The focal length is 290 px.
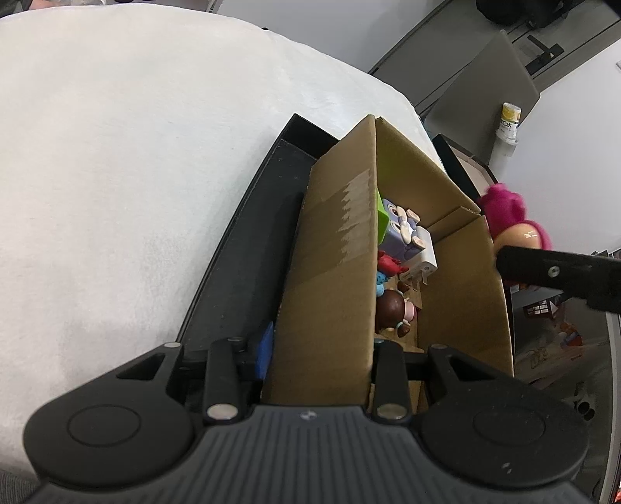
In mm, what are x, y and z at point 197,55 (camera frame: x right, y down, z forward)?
(-134, -248, 266)

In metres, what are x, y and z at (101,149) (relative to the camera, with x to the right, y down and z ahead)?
(-0.160, -0.085, 0.170)

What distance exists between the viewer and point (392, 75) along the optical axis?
1.25m

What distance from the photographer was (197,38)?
10.99 inches

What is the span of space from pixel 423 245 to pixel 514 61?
31.25 inches

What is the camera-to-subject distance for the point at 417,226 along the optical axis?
0.839 ft

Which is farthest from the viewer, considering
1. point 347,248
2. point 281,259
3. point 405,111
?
point 405,111

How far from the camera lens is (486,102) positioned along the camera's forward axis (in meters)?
0.63

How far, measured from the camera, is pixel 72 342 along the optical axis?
12.0cm

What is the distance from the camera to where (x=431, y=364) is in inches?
3.31

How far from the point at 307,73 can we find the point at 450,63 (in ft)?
3.40

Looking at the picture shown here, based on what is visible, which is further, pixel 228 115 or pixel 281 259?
pixel 228 115

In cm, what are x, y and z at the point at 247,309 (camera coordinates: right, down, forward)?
(-4.1, 3.3, 19.0)

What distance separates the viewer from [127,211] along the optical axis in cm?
16.8

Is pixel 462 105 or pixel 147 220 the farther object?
pixel 462 105

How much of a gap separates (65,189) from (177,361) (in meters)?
0.16

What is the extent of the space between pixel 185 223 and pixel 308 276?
0.330ft

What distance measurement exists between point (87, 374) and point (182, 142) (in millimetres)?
192

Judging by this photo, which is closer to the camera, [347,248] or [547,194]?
[347,248]

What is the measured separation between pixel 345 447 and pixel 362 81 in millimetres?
568

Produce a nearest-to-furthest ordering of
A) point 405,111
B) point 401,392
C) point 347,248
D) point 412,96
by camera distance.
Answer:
point 401,392
point 347,248
point 405,111
point 412,96

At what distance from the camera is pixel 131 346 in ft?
0.46

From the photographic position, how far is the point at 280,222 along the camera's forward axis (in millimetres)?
236
